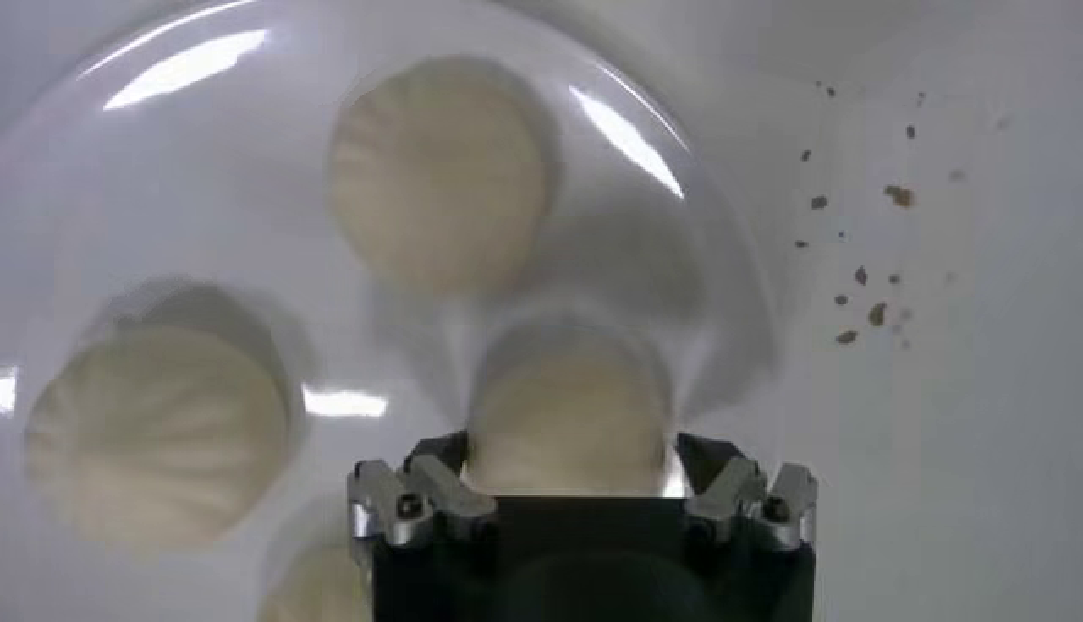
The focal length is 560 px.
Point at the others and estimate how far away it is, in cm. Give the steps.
Pixel: (158, 431)
Endpoints: (70, 524), (242, 353)
Apparent size = sqrt((242 - 70)^2 + (524 - 353)^2) = 243 px
Physical size: about 9.3 cm
Depth = focal length * physical size / apparent size = 560 * 9.3 / 243 = 21.4 cm
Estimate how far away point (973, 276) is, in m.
0.267
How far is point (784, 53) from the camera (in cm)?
24.5
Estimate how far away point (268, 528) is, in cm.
23.0
